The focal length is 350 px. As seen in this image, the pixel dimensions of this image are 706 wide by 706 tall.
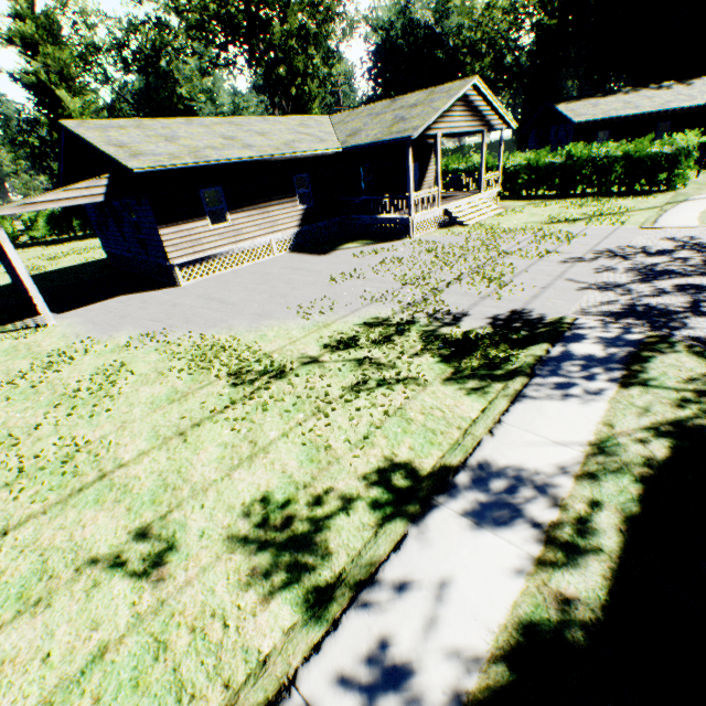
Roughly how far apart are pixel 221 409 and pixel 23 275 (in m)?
10.4

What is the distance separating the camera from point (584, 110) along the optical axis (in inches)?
1241

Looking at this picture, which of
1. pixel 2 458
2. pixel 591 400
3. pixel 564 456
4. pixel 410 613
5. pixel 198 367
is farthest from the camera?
pixel 198 367

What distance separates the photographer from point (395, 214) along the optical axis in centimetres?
1808

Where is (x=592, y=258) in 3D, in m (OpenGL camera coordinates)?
(8.00, 3.15, -11.77)

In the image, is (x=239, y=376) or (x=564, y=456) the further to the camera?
(x=239, y=376)

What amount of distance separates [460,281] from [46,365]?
1200 cm

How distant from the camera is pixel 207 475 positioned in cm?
520

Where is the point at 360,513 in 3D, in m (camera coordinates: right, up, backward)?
(0.09, -1.97, -4.33)

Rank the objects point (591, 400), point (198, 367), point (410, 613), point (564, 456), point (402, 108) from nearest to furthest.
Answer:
point (410, 613) < point (564, 456) < point (591, 400) < point (198, 367) < point (402, 108)

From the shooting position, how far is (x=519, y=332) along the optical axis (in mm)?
7750

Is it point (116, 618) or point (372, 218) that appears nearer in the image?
point (116, 618)

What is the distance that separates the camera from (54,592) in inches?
154

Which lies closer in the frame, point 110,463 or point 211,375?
point 110,463

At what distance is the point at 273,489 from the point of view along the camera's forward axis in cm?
483

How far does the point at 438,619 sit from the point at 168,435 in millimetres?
5086

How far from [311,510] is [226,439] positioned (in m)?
2.19

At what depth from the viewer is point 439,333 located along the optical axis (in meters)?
8.32

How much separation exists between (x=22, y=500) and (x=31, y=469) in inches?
30.0

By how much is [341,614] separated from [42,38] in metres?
49.1

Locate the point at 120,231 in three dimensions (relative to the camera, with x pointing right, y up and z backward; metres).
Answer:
(-11.42, 5.99, -17.36)

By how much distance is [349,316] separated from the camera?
9.95m

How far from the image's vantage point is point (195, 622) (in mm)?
3479
